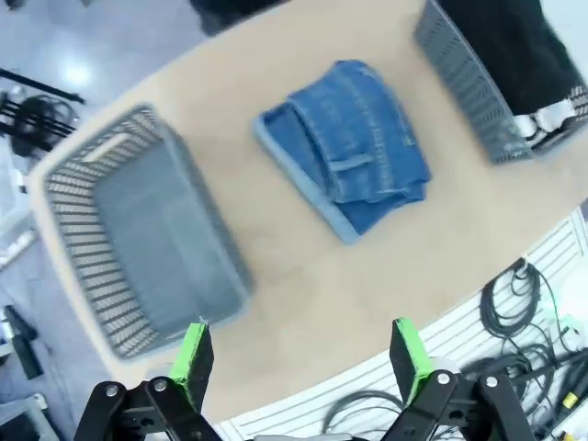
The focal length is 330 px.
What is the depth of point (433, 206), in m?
0.50
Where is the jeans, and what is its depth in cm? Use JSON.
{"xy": [349, 148], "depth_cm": 42.9}
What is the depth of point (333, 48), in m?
0.50
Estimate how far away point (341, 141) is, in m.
0.43
